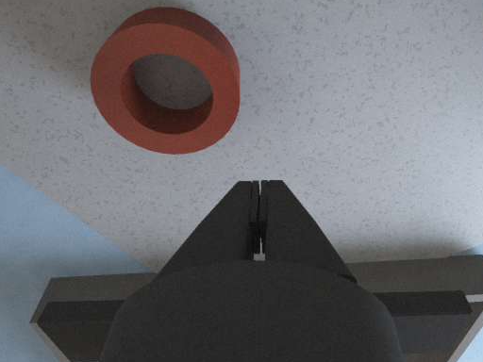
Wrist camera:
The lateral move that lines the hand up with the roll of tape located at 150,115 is 4.4 cm left.
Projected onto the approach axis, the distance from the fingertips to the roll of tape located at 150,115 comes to 2.9 cm.
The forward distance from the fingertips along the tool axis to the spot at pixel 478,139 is 5.0 cm.
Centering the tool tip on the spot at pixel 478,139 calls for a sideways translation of 10.5 cm right.
